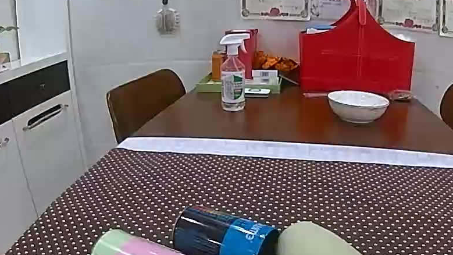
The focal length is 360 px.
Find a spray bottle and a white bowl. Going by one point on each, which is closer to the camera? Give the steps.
Spray bottle: at (233, 81), depth ≈ 96.4 cm
White bowl: at (358, 106), depth ≈ 87.1 cm
Comparison: 87.1 < 96.4
Closer: white bowl
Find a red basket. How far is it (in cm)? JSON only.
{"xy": [356, 55], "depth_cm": 118.1}
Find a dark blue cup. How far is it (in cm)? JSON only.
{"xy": [227, 236], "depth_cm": 37.4}
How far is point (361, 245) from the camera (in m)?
0.45
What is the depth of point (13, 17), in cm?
135.4
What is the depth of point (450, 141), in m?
0.82
